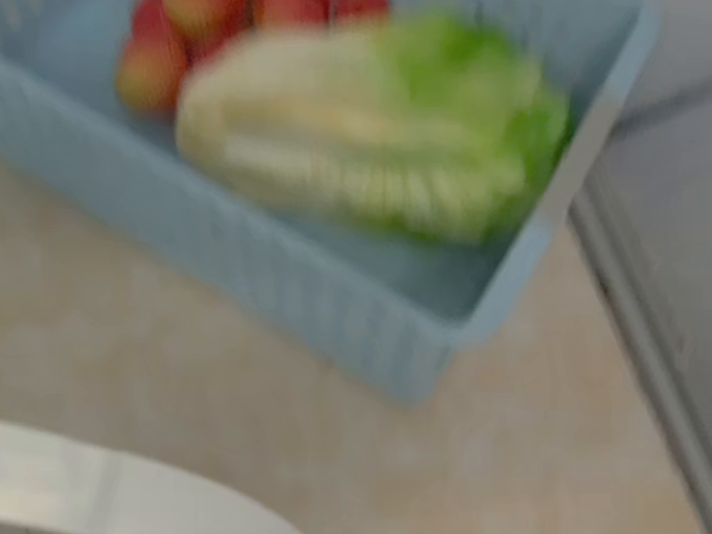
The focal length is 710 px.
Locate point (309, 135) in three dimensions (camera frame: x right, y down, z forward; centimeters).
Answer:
(-1.8, -4.9, 31.6)

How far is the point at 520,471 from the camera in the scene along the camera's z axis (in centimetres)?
31.7

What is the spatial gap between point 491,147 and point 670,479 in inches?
6.70

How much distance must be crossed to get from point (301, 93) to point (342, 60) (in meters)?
0.030

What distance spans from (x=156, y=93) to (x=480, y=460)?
0.740 ft

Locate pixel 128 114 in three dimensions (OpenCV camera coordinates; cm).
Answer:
(-11.5, -6.8, 38.9)

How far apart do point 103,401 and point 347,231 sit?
0.137 meters

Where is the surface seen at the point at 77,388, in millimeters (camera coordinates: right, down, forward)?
(-122, 52, 317)

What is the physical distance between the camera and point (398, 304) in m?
0.262

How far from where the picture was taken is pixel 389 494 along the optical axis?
30.4 centimetres

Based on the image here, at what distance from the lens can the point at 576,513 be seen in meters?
0.309

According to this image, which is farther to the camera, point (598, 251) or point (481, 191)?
point (598, 251)

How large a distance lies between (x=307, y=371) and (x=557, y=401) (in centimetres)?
12.4

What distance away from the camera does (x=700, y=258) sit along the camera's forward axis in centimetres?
38.6

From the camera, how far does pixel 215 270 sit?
1.065ft

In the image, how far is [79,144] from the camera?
0.996 feet

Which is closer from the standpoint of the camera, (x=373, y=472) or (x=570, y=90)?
(x=373, y=472)

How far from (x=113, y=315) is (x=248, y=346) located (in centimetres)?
6.3

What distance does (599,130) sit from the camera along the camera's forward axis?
11.85 inches

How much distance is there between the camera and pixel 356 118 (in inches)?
12.61
